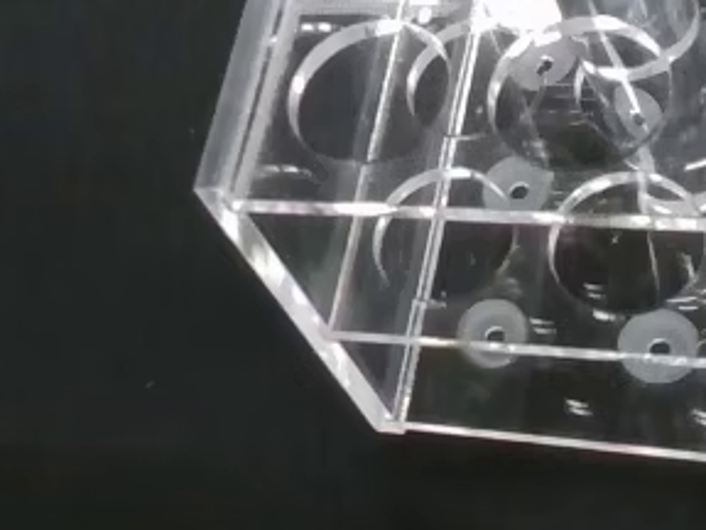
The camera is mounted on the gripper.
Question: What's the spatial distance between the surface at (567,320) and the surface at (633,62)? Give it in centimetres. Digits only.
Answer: 4.9

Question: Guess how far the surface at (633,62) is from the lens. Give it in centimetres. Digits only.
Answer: 19.5

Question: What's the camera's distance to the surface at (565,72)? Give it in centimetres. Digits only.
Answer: 24.8

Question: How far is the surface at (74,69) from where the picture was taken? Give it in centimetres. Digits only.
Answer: 28.5

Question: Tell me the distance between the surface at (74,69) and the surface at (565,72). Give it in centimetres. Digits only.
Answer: 9.6

